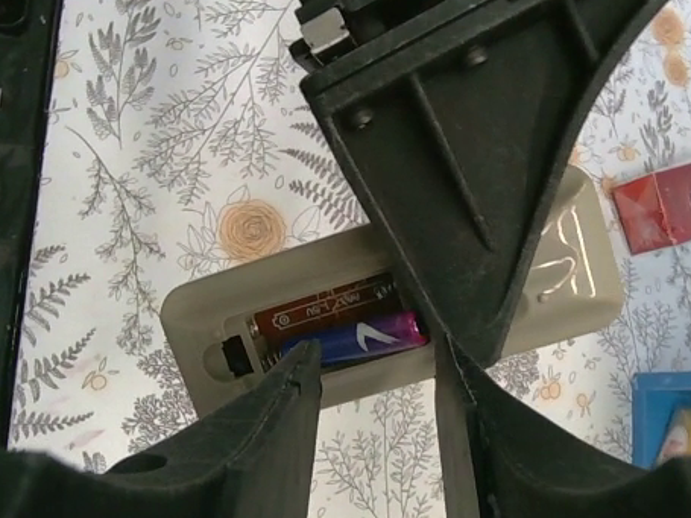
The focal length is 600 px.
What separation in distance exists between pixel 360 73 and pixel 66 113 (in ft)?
0.861

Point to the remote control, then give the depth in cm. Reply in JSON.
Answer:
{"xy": [565, 269], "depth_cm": 15.7}

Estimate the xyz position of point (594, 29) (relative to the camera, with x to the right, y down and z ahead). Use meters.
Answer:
(0.056, -0.052, 0.132)

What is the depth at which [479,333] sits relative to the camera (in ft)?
0.502

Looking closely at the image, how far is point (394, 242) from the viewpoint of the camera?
147 mm

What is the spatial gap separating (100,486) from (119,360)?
0.301 metres

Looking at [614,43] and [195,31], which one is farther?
[195,31]

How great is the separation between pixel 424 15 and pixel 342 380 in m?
0.098

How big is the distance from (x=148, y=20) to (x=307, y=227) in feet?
0.504

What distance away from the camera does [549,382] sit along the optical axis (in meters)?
0.399

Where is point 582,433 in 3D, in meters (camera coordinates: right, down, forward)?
(0.164, 0.121, 0.398)

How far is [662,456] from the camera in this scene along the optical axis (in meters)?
0.391

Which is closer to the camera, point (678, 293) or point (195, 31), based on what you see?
point (195, 31)

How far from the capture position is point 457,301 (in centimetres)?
15.2

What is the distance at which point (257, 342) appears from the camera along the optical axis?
17.5 cm

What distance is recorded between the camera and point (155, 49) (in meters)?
0.361

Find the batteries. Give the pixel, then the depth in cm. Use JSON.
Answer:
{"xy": [339, 330], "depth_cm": 16.7}

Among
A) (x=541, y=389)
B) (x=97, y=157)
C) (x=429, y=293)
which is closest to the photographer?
(x=429, y=293)

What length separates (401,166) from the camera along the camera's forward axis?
14.6 centimetres
